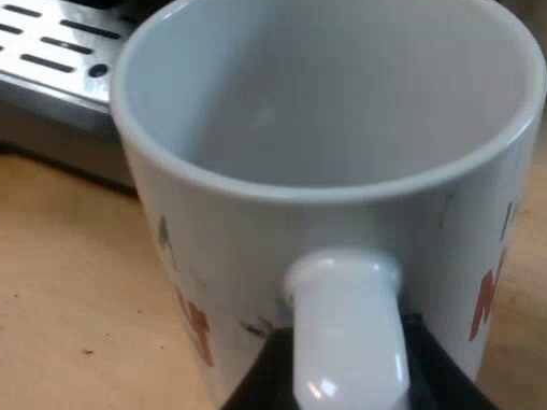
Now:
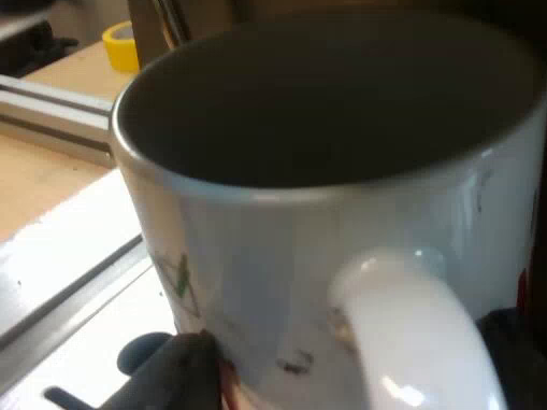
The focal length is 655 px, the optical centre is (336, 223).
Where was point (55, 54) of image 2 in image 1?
out of view
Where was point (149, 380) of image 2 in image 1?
on the gripper
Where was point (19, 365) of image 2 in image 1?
out of view
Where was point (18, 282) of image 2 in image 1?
out of view
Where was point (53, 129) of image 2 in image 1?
out of view
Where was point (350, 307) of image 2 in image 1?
moved
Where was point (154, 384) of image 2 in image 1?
on the gripper
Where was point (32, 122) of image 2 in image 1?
out of view
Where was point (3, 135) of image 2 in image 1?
out of view
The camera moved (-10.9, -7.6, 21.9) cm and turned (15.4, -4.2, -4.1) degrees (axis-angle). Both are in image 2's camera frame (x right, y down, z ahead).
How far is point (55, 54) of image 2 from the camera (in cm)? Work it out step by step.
Match in image 1: out of view, so can't triangulate
Depth ≈ 76.0 cm
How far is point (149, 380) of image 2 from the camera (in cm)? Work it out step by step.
Match in image 1: it moves with the camera, so can't triangulate
Depth ≈ 10.1 cm
